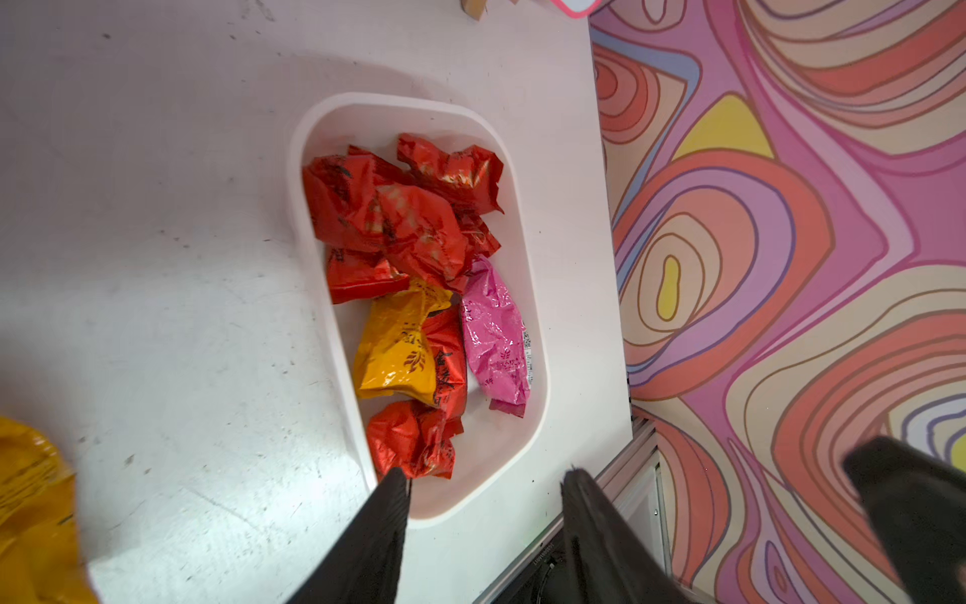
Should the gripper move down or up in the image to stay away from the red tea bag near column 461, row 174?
down
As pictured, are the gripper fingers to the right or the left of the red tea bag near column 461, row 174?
right
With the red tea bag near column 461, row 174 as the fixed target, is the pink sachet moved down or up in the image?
up
